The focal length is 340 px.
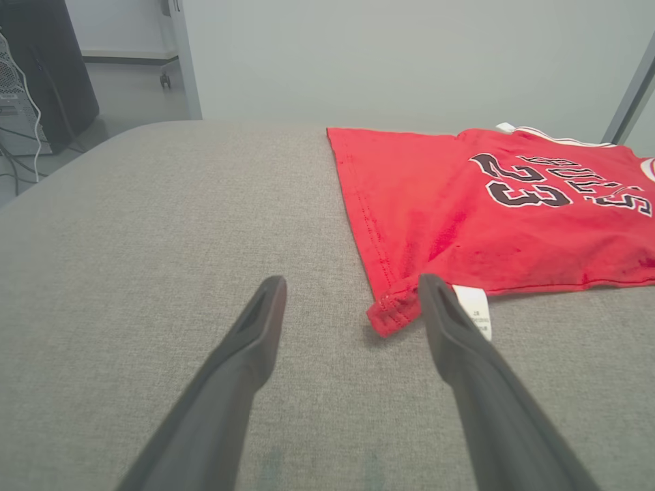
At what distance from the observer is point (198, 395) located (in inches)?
2.59

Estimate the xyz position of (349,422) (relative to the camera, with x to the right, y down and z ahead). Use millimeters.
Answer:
(11, 88, 168)

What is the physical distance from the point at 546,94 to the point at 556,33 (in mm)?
119

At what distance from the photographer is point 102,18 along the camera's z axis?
2085 mm

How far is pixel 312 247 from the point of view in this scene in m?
0.250

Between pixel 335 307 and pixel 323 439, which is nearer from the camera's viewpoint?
pixel 323 439

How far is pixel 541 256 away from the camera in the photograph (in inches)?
8.15

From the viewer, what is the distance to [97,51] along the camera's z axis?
87.59 inches

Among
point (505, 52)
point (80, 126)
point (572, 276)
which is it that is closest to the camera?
point (572, 276)

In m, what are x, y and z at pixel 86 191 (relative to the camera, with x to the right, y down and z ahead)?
(-0.222, -0.050, 0.322)

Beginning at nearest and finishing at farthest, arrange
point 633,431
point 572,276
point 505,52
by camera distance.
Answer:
point 633,431 → point 572,276 → point 505,52

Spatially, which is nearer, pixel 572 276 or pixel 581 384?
pixel 581 384

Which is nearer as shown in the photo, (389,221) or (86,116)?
(389,221)

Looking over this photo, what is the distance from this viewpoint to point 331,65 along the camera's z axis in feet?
2.234

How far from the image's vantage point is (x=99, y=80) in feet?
6.849

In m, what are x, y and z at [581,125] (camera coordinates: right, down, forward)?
(0.583, -0.276, 0.704)

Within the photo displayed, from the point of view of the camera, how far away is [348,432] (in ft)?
0.541

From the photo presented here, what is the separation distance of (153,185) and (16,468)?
233 millimetres

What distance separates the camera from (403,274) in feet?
0.729

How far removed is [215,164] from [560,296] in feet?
1.088

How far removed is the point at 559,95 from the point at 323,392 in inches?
32.03

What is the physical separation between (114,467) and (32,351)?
8.9 cm

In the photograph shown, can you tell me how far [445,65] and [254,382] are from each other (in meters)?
0.752
